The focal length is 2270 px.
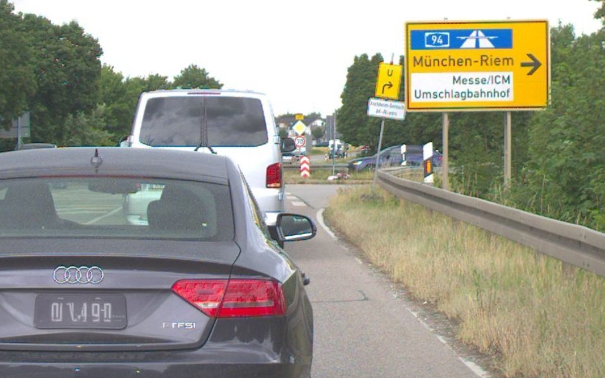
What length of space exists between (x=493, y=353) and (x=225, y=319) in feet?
22.4

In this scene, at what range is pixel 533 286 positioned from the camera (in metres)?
18.0

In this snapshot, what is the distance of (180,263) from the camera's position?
27.6ft

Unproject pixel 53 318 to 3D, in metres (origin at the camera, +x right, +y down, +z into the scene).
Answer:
(-0.93, 0.48, 8.47)

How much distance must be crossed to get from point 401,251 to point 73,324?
17.3 m

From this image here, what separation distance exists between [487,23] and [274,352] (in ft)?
96.9

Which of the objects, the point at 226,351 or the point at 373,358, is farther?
the point at 373,358

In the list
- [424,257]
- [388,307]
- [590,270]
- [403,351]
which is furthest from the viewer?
[424,257]

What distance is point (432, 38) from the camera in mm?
37614

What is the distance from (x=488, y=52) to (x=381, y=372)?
24.0 metres

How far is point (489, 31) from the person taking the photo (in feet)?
123

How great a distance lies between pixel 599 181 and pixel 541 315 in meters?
13.8

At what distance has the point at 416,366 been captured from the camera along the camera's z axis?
14.3 meters

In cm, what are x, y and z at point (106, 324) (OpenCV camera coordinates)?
(-73, 50, 840)

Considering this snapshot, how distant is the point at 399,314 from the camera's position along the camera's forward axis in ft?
60.4

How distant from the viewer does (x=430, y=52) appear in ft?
124

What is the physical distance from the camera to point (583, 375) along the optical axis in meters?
12.4

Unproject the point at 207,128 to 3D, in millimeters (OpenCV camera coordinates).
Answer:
(-1071, -677, 25419)

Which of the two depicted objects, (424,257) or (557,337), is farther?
(424,257)

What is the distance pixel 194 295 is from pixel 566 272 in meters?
10.1

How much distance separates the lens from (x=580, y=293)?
1620 cm

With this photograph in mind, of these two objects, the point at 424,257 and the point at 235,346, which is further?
the point at 424,257

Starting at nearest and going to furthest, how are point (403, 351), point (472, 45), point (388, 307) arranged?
1. point (403, 351)
2. point (388, 307)
3. point (472, 45)
